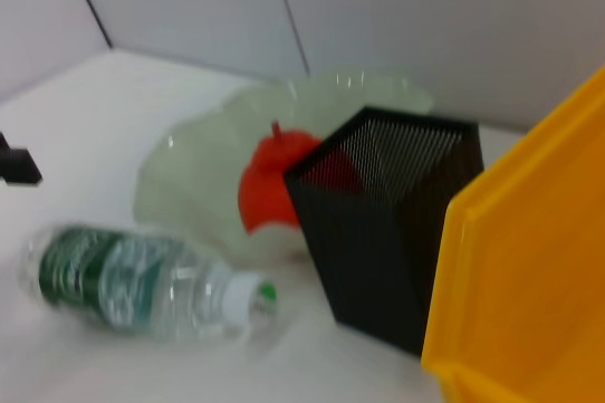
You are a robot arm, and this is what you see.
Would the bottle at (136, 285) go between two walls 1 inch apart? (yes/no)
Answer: No
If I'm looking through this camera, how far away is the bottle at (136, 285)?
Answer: Roughly 40 centimeters from the viewpoint.
